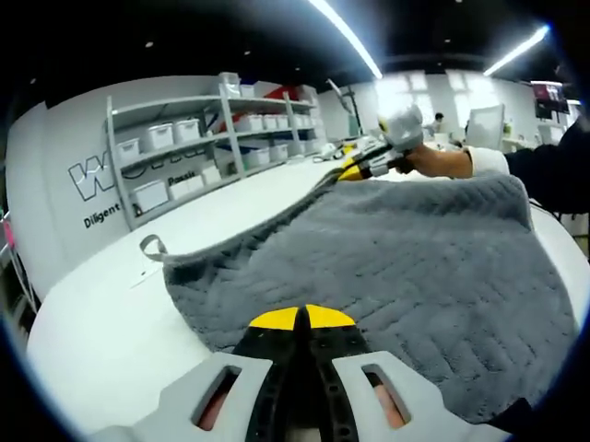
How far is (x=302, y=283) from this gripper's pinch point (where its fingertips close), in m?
0.021

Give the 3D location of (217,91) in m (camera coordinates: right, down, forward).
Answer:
(-1.142, -1.816, 2.137)

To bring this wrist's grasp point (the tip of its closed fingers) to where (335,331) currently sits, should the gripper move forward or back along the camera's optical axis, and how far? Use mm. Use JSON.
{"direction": "back", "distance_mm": 43}

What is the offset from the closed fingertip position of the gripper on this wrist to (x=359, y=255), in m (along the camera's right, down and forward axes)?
(0.054, -0.022, 0.032)

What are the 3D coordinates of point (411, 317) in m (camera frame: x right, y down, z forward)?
(0.065, 0.056, 0.089)

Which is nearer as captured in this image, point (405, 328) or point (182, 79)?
point (405, 328)

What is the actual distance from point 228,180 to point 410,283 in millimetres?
2540

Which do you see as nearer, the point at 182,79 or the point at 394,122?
the point at 394,122

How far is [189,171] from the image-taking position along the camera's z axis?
2.393 metres

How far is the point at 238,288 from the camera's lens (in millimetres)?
149

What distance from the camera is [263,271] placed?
16.7 centimetres

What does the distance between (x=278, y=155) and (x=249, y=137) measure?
0.625 meters

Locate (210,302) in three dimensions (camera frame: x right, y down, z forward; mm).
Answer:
(-69, 64, 133)

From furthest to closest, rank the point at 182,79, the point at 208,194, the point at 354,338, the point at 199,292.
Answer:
the point at 182,79 → the point at 208,194 → the point at 199,292 → the point at 354,338

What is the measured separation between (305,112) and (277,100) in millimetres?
1569

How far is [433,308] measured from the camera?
9.0 centimetres

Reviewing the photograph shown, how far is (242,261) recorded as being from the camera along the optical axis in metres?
0.185

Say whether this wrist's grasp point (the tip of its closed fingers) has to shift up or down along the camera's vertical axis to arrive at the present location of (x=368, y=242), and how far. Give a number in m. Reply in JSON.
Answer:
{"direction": "up", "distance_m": 0.031}

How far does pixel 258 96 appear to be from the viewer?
139.80 inches

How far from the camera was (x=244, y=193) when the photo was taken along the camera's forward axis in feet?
2.087

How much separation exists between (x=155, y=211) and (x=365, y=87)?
5.891 m

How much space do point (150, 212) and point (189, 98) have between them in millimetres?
1338

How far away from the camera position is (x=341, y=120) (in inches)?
200.22

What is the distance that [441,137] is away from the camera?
26.66 inches

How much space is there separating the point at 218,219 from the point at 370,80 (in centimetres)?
610.1

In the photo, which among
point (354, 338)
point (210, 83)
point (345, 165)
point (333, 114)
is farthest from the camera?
point (333, 114)

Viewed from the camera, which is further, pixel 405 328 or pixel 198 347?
pixel 198 347
